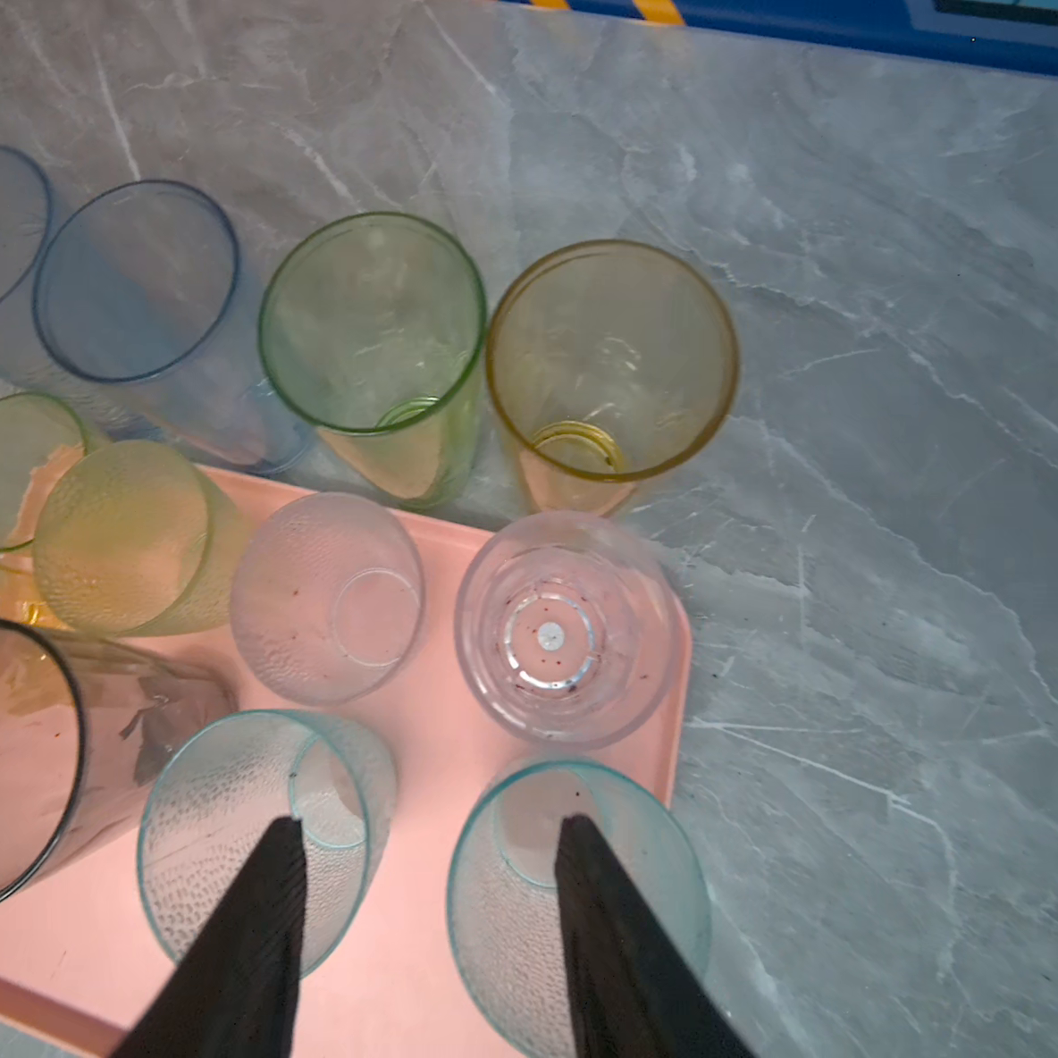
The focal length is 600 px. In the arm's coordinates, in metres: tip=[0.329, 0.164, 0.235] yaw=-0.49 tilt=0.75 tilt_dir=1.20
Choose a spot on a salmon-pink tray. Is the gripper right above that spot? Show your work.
Salmon-pink tray: pixel (59, 962)
Where the gripper would land: (493, 747)
Gap right in the image ≈ -0.219 m
Gap up in the image ≈ -0.100 m
Image right, in the arm's axes = (cos(yaw), sin(yaw)) = (cos(-0.49), sin(-0.49)) = (0.882, -0.471)
Image up, in the arm's axes = (-sin(yaw), cos(yaw)) = (0.471, 0.882)
Move = gap right · image right + gap up · image up = -0.219 · (0.882, -0.471) + (-0.100) · (0.471, 0.882) = (-0.240, 0.015) m
Goal = tip + move = (0.329, 0.164) + (-0.240, 0.015) = (0.089, 0.179) m
Length of the move = √((-0.240)² + 0.015²) = 0.240 m
Lined up (within 0.02 m)? 0.240 ≥ 0.02, so no
